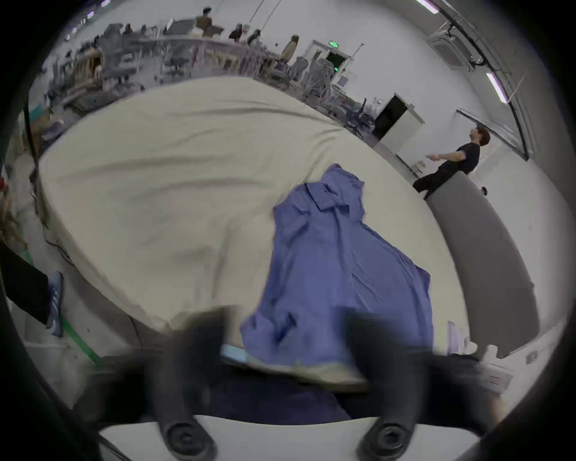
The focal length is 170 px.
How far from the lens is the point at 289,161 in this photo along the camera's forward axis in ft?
1.447

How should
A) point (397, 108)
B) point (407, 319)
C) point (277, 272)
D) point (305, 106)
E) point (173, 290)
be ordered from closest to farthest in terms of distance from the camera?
point (173, 290) < point (277, 272) < point (407, 319) < point (305, 106) < point (397, 108)

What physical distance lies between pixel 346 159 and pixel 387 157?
203.17 inches

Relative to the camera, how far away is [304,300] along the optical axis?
23.8cm

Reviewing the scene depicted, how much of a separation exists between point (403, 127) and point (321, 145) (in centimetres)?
711.6

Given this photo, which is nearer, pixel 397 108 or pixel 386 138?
pixel 397 108

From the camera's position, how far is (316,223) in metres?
0.350

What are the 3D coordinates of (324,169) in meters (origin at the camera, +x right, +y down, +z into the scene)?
(0.115, -0.194, 0.507)

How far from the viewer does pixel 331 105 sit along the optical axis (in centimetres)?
265.6

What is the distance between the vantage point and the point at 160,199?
0.731 feet

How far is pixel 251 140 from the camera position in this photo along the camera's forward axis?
0.422 m

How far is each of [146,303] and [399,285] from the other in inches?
20.24

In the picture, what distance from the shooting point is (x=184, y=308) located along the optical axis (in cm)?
17.0

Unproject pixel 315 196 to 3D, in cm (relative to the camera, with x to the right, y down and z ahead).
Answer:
(6.5, -8.4, 39.6)

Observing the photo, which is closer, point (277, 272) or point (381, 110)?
point (277, 272)

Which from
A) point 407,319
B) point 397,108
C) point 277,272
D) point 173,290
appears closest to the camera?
point 173,290

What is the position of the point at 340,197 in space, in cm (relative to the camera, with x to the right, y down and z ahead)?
(14.0, -9.1, 43.5)

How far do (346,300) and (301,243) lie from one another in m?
0.130

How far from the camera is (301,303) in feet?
0.767

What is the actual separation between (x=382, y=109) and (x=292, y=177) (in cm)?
709.6

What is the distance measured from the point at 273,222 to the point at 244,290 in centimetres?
13.4

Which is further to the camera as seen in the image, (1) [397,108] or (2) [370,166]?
(1) [397,108]

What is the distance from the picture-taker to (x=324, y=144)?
646mm
